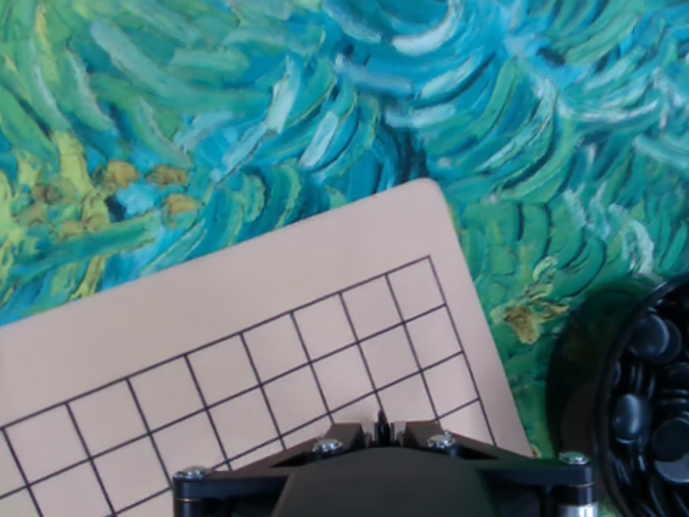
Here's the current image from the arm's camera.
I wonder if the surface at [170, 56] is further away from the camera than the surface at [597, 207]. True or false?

false

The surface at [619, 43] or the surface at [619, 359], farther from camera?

surface at [619, 43]

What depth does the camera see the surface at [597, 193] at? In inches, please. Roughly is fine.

13

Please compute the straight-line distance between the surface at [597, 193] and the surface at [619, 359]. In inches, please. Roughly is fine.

3

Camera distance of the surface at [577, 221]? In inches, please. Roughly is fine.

13

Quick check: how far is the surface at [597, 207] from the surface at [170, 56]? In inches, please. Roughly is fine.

8

